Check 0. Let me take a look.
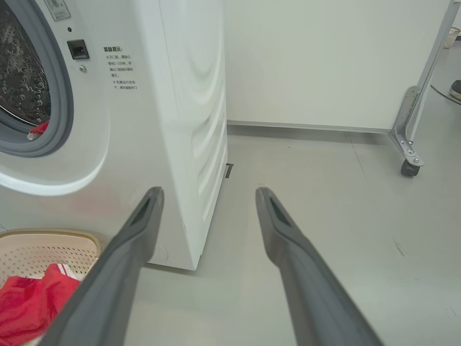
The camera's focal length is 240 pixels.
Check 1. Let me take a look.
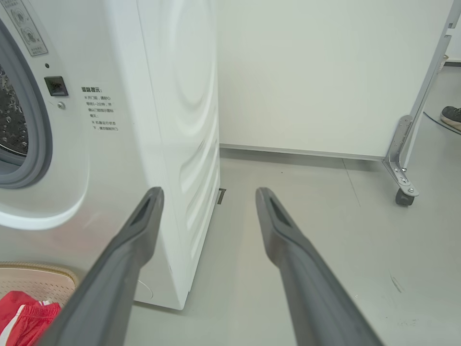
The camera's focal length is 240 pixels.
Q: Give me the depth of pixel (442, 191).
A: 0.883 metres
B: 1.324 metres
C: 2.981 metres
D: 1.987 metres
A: A: 0.883 metres
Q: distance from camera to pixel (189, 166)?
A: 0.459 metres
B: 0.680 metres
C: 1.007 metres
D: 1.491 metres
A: A: 0.459 metres
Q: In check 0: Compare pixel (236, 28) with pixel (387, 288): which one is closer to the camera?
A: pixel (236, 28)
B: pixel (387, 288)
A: B: pixel (387, 288)
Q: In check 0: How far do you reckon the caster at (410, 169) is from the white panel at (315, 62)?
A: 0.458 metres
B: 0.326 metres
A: A: 0.458 metres
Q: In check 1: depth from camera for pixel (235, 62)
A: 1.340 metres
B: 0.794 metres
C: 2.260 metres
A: B: 0.794 metres
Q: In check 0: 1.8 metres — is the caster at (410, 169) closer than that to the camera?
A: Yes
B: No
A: A: Yes
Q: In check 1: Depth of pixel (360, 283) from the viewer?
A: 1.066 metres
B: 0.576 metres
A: B: 0.576 metres
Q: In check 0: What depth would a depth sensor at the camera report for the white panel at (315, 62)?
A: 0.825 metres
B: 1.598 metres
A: A: 0.825 metres
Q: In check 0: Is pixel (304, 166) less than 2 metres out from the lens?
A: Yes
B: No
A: A: Yes
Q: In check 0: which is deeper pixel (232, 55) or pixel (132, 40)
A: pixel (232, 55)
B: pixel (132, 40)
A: A: pixel (232, 55)
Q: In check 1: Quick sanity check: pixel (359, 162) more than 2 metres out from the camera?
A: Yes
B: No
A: B: No
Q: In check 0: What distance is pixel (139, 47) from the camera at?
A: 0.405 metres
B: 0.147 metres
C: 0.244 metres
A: C: 0.244 metres
